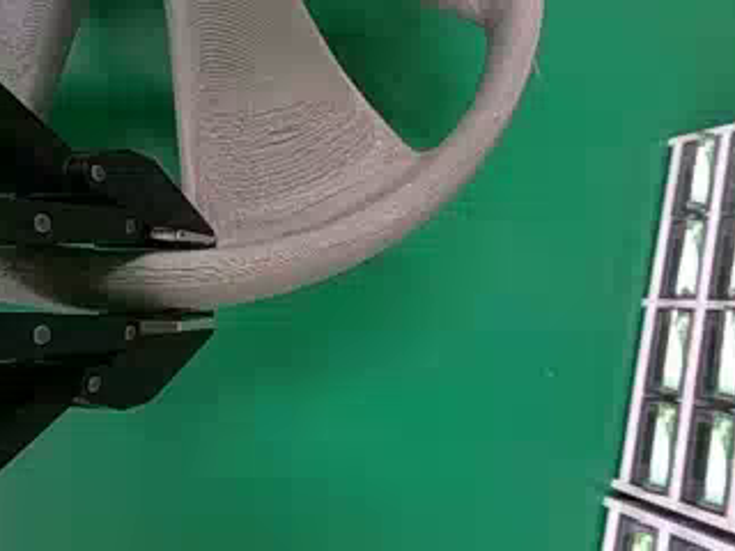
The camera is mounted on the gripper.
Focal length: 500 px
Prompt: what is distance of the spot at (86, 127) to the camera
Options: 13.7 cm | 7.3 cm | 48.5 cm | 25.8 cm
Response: 25.8 cm

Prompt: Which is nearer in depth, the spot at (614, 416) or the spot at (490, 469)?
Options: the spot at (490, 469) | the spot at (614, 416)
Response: the spot at (490, 469)

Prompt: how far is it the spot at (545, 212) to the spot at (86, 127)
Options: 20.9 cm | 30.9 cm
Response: 30.9 cm

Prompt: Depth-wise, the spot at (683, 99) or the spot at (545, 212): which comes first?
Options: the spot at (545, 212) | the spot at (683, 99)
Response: the spot at (545, 212)

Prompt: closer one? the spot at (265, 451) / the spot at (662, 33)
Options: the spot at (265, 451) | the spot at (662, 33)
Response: the spot at (265, 451)

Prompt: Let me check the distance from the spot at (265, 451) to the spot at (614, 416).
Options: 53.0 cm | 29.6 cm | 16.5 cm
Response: 29.6 cm

